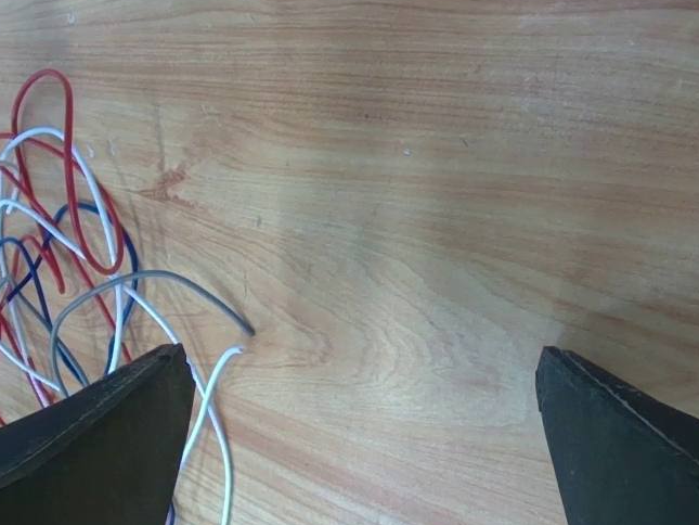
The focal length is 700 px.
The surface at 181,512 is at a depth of 25.7cm.
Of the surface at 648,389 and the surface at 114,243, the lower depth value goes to the surface at 648,389.
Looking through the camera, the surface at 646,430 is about 9.3cm away.
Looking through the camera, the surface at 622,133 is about 12.9cm away.
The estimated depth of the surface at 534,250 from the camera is 14.6cm.
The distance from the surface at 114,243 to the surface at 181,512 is 10.4cm.
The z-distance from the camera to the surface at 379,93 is 15.8cm.
